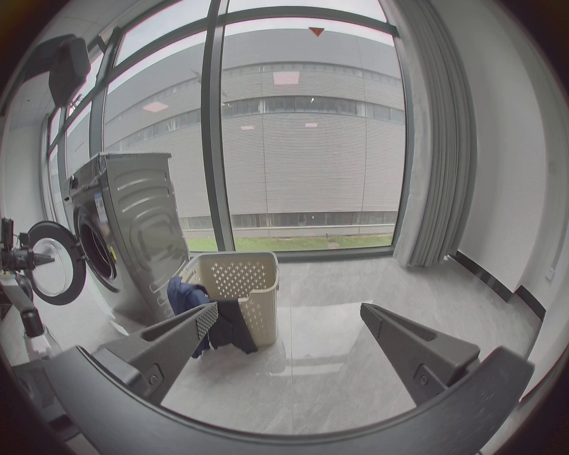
Camera distance of the point at <316, 358>? (in centimeters)
~50.6 centimetres

Is the point at <331, 301> less than 38 centimetres from the camera?
no

Please identify which of the point at <307, 168> and the point at <353, 296> is nearest the camera.
the point at <353, 296>

what depth is the point at <295, 261> at
(in centimeters)
~120.4 centimetres

